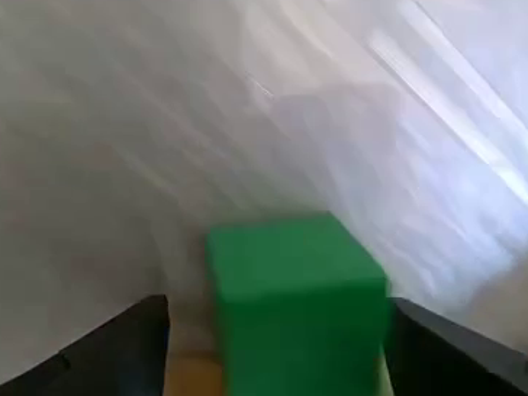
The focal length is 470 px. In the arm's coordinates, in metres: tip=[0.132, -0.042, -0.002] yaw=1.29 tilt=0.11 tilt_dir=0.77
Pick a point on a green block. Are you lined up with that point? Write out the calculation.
Green block: pixel (299, 277)
Where the gripper would land: (277, 321)
Gap right in the image ≈ 0.000 m
Gap up in the image ≈ 0.022 m
Image right, in the arm's axes = (cos(yaw), sin(yaw)) = (cos(1.29), sin(1.29)) = (0.277, 0.961)
Image up, in the arm's axes = (-sin(yaw), cos(yaw)) = (-0.961, 0.277)
Move = gap right × image right + gap up × image up = 0.000 × (0.277, 0.961) + 0.022 × (-0.961, 0.277) = (-0.021, 0.006) m
Target = tip + move = (0.132, -0.042) + (-0.021, 0.006) = (0.111, -0.036) m
Distance to move = √((-0.021)² + 0.006²) = 0.022 m
Lined up (within 0.02 m)? 0.022 ≥ 0.02, so no
